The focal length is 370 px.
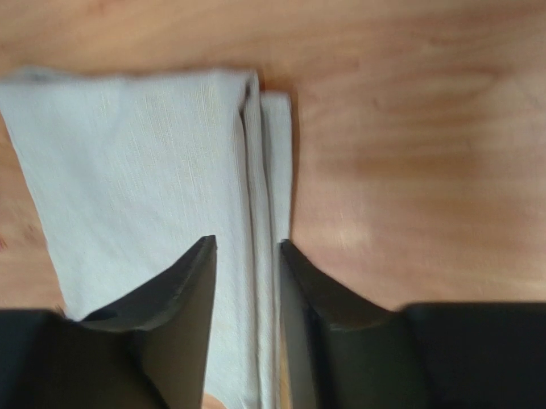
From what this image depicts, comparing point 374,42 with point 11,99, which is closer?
point 374,42

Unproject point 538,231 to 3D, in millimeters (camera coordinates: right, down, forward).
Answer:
(106, 11, 153)

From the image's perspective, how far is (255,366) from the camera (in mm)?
263

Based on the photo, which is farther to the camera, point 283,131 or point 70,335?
point 283,131

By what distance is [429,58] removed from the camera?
0.490 feet

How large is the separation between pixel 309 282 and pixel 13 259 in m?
0.441

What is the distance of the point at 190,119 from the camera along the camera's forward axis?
0.205 metres

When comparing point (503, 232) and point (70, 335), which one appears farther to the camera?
point (503, 232)

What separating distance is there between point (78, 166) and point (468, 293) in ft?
0.866

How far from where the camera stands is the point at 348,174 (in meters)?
0.181

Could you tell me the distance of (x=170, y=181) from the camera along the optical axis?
0.237m

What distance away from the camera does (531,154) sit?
14.5 cm

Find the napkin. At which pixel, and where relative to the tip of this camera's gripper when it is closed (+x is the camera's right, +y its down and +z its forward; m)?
(136, 171), offset (-0.080, -0.039, 0.091)

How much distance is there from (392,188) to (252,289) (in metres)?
0.112

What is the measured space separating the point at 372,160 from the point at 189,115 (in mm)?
102

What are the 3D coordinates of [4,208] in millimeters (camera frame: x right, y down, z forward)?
(-290, 4, 373)

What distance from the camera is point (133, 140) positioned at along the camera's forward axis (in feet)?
0.742

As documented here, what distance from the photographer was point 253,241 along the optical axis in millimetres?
225
